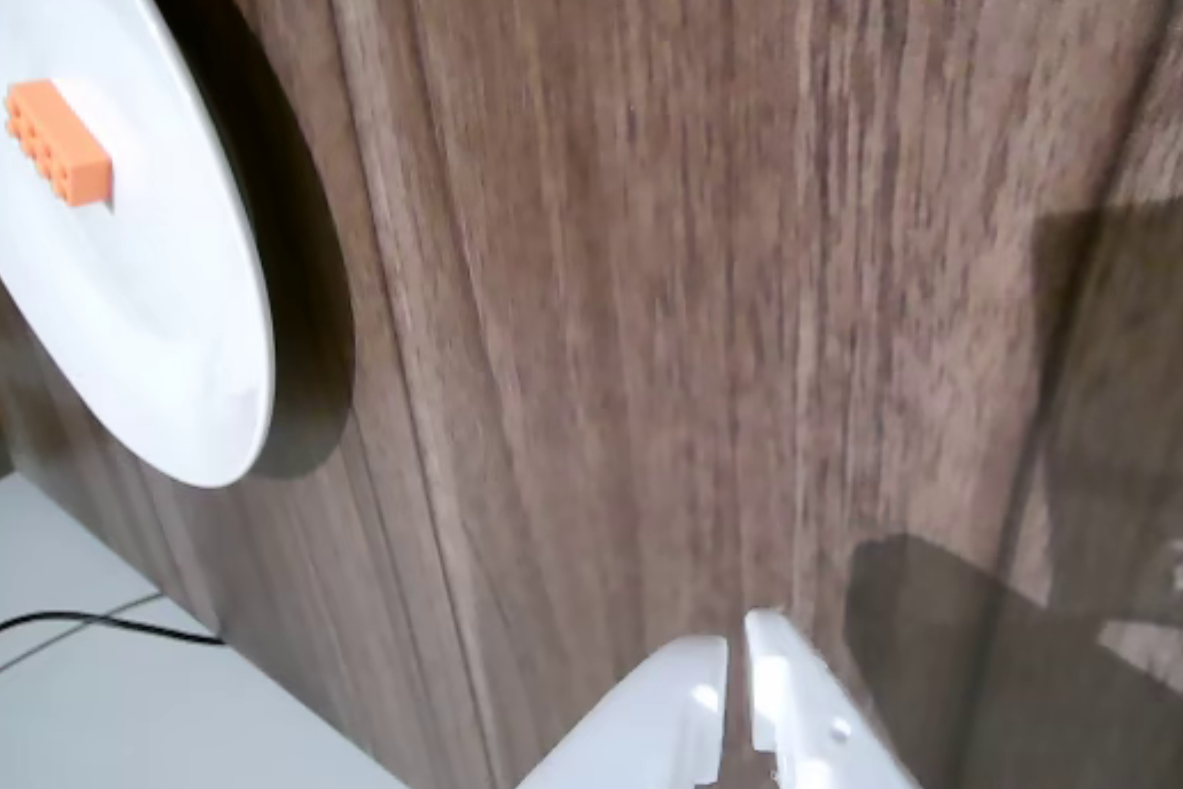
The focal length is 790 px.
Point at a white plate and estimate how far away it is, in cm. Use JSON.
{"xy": [140, 287], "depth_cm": 23.7}
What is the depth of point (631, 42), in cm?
12.1
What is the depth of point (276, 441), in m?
0.247
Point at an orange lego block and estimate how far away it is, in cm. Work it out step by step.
Pixel: (69, 159)
Edges: (34, 162), (83, 124)
Span in pixels = √((83 - 34)² + (162 - 124)²) = 62 px
Physical span ≈ 1.7 cm
Depth = focal length × physical span / span in pixels = 790 × 1.7 / 62 = 21.7 cm
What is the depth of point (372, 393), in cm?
20.4
